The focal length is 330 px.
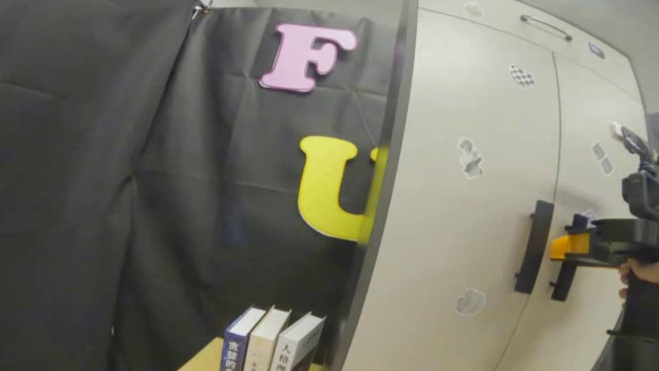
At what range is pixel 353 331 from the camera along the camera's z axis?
1.368 feet

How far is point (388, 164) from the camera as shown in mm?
442

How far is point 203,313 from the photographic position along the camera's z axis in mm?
914

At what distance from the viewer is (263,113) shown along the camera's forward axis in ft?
3.319

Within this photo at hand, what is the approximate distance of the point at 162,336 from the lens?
0.832 m

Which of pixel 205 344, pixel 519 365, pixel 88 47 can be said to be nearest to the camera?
pixel 519 365

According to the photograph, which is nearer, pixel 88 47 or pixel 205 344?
pixel 88 47

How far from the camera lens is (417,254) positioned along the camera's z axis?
0.425m

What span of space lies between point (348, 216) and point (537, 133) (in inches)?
24.15

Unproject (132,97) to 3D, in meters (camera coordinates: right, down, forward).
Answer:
(-0.574, -0.334, 0.810)

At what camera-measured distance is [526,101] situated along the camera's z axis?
1.418 ft

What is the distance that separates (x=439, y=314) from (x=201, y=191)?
764 millimetres

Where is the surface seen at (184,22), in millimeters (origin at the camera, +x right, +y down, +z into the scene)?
(-500, -723, 972)

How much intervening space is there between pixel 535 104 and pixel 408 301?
0.410m

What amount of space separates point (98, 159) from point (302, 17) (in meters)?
1.005

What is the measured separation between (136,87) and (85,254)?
1.902 ft

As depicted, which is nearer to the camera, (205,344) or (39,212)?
(39,212)

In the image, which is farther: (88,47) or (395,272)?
(88,47)

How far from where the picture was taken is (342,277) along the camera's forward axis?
2.948ft

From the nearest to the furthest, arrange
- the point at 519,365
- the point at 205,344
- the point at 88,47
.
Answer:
the point at 519,365 < the point at 88,47 < the point at 205,344

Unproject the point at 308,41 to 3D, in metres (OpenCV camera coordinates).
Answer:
(-0.061, -0.637, 1.131)

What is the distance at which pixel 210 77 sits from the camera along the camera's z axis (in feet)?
3.308

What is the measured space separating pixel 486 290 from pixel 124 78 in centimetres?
104.9
